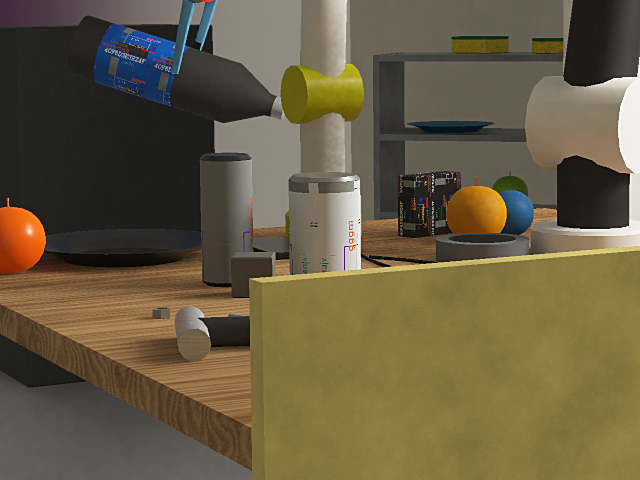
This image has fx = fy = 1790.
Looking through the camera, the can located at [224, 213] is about 1.81m away.
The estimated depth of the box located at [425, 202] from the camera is 2.20m.
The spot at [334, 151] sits 2.16m from the camera.
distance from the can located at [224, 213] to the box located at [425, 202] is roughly 0.45m
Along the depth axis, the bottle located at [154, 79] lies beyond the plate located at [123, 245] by 0.39m.
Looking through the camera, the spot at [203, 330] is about 1.44m away.
